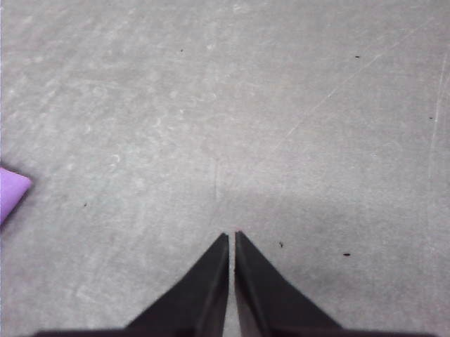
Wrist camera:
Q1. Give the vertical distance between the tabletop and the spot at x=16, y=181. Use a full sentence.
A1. Measured up from the tabletop, the spot at x=16, y=181 is at 1.8 cm.

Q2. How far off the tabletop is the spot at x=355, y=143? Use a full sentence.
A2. Measured up from the tabletop, the spot at x=355, y=143 is at 0.0 cm.

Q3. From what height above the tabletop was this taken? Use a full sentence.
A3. The camera is 26.8 cm above the tabletop.

